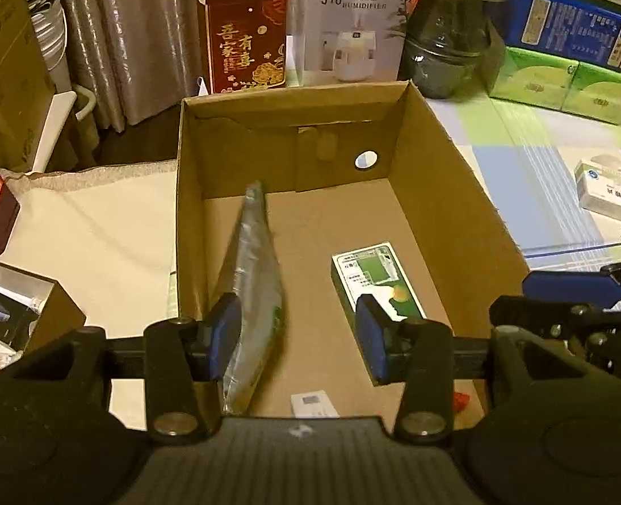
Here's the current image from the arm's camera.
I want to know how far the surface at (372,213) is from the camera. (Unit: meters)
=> Approximately 0.436 meters.
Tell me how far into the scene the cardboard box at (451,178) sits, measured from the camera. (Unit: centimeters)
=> I'd say 32.6 centimeters.
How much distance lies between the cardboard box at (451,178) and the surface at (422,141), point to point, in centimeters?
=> 5.7 centimeters or so.
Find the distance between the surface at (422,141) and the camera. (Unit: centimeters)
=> Its depth is about 36.4 centimeters.
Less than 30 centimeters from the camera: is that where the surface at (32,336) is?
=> No.
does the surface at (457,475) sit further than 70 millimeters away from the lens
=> No.
